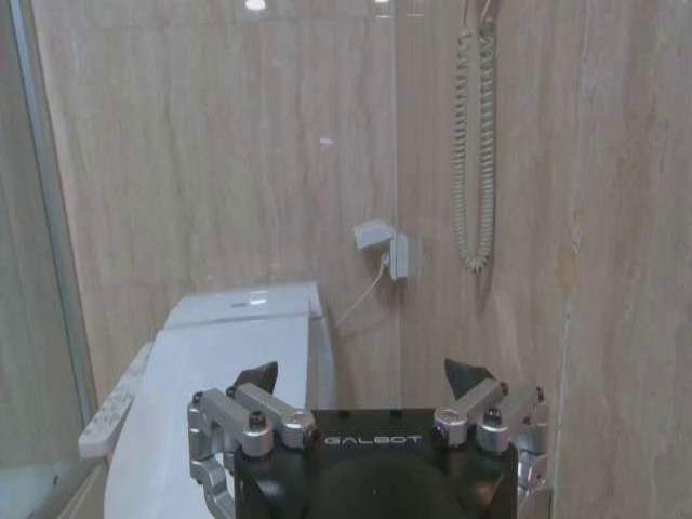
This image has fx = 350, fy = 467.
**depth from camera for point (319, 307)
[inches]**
37.5 inches.

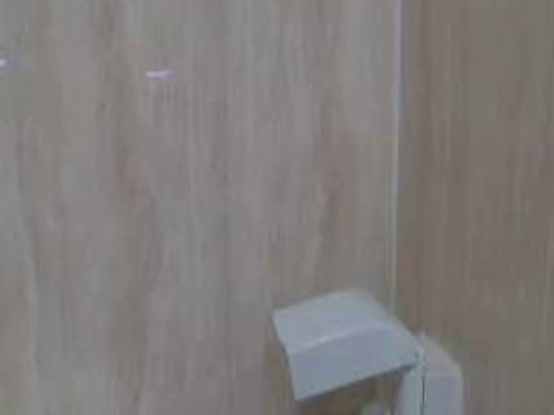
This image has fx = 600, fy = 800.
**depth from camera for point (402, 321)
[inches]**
25.0 inches.

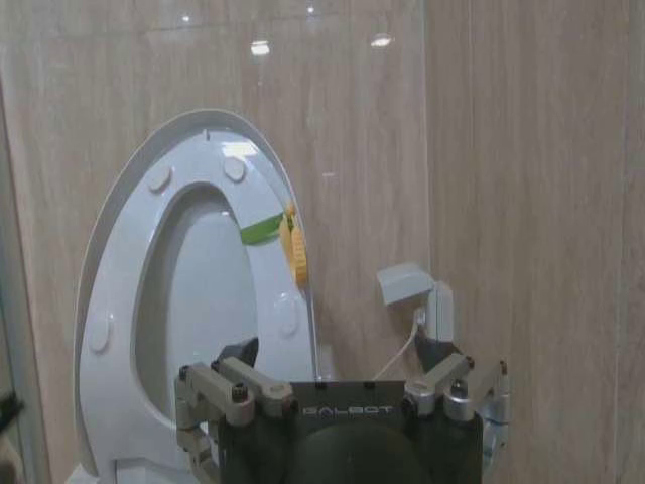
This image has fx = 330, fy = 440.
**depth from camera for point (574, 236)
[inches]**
13.4 inches.

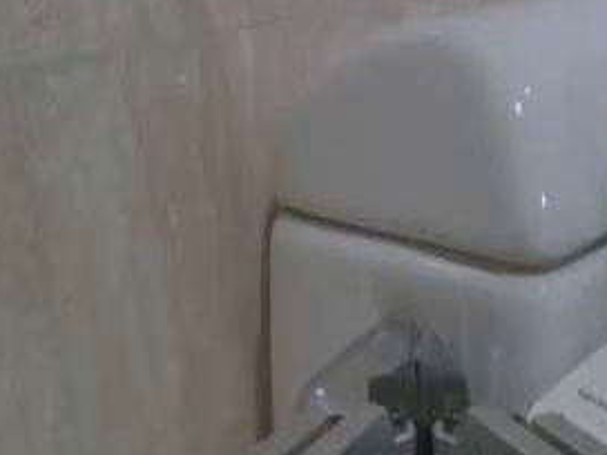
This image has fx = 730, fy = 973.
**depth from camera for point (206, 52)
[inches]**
11.7 inches.

